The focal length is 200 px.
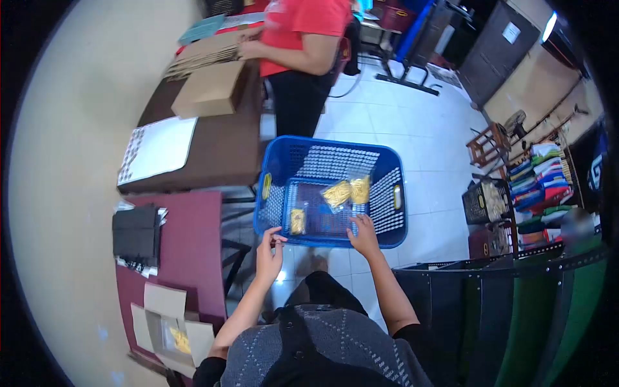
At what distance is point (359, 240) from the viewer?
558 mm

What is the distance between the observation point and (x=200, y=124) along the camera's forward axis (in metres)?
0.735

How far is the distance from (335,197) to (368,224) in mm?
399

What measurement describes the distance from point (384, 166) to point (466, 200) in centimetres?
139.6

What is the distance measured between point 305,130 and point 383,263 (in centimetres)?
87.5

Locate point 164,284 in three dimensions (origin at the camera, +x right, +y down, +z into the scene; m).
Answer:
(-0.584, 0.345, 0.559)

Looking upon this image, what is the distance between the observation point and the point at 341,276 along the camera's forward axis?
4.292ft

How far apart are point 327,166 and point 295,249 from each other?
72.0 cm

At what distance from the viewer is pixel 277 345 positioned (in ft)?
0.776

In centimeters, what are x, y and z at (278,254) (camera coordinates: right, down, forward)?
(-8.3, 13.9, 45.9)

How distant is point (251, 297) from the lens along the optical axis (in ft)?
1.321

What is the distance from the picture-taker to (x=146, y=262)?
0.546m

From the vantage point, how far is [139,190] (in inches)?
23.96

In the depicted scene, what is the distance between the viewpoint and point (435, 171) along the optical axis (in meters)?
1.807

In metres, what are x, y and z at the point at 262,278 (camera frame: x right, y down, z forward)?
(-0.118, 0.192, 0.426)

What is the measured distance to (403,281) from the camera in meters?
1.036
